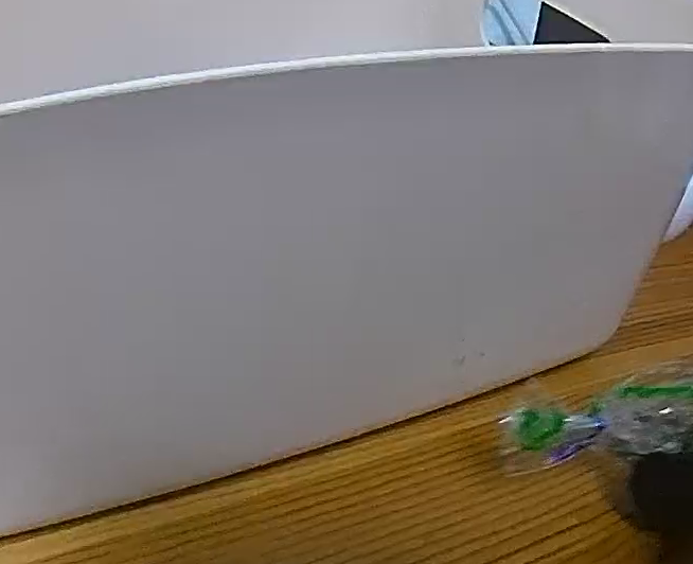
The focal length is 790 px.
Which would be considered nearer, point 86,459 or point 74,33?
point 86,459

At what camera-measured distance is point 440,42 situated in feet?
1.12

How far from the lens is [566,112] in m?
0.16

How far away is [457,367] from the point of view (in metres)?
0.21

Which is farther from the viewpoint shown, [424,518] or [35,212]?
[424,518]

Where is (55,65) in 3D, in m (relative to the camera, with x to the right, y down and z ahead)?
(-0.115, -0.092, 0.300)

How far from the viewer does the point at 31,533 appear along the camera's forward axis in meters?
0.18

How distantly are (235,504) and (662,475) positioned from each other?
10.9 cm

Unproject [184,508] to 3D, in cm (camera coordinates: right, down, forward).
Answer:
(-4.2, 5.8, 19.6)

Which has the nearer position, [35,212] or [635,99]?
[35,212]

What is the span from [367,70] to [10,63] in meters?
0.22

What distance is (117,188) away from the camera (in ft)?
0.40

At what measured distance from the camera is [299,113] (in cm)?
12.7

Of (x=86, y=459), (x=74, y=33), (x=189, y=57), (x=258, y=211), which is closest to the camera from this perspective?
(x=258, y=211)

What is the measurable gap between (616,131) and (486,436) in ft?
0.33

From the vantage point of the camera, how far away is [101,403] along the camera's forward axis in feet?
0.51

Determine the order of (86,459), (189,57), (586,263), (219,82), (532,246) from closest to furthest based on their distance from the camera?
(219,82) < (86,459) < (532,246) < (586,263) < (189,57)

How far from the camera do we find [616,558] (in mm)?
198

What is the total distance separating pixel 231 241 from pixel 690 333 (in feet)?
0.69

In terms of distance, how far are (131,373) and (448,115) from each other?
7.8cm

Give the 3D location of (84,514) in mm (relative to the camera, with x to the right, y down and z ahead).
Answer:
(-65, 56, 181)

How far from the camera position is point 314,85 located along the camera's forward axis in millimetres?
124
